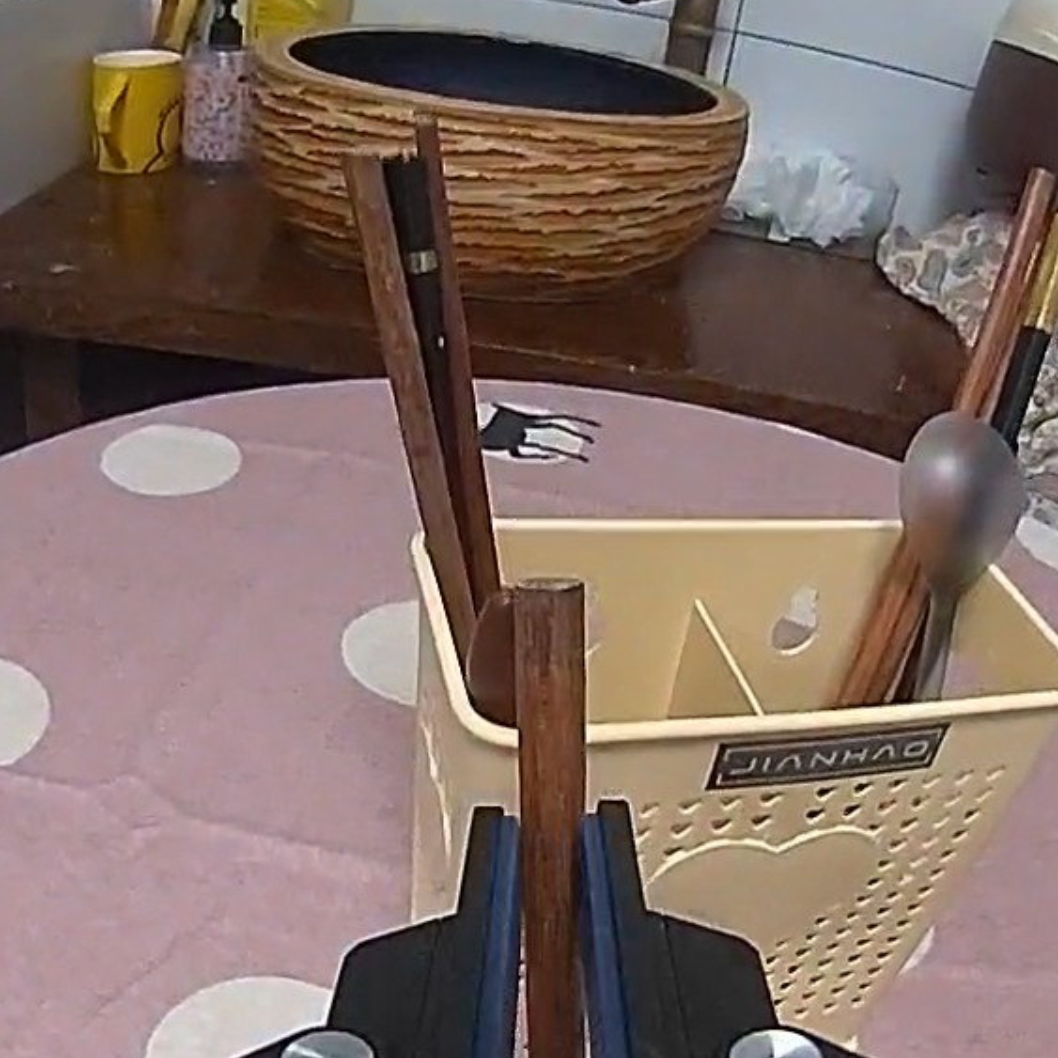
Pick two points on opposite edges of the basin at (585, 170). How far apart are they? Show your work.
Real size ~ 33.1 cm
Edges: (258, 131), (725, 198)
Size in the image = sqrt((725 - 258)**2 + (198 - 131)**2) = 472 px
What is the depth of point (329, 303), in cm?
74.5
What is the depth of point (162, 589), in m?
0.463
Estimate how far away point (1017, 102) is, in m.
0.887
